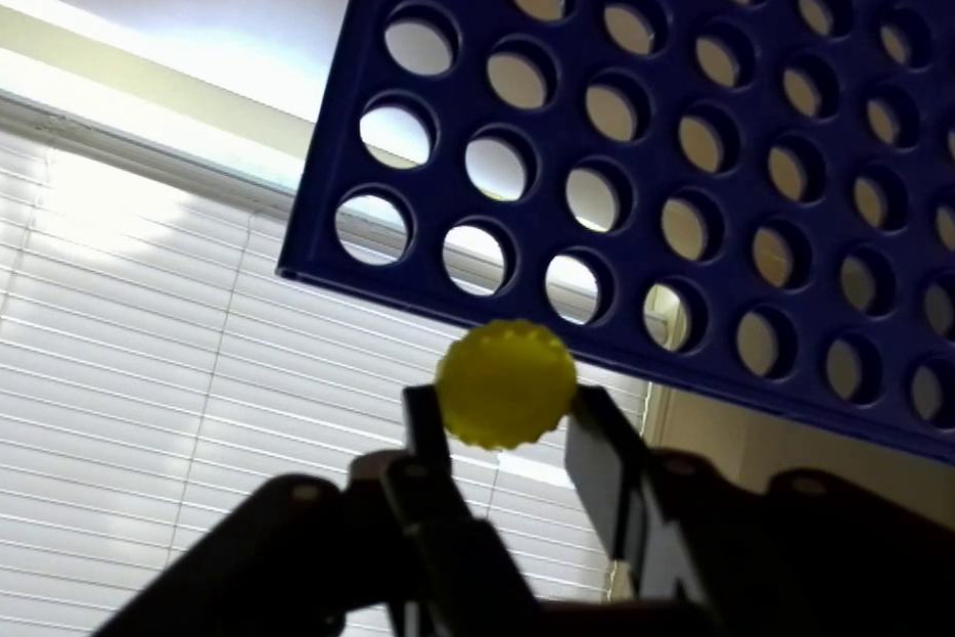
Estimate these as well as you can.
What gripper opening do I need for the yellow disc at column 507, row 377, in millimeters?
approx. 30 mm
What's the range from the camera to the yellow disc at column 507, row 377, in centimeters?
approx. 16.0 cm
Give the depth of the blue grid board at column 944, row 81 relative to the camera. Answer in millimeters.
approx. 281 mm
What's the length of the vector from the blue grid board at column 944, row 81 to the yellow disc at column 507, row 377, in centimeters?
approx. 24.5 cm
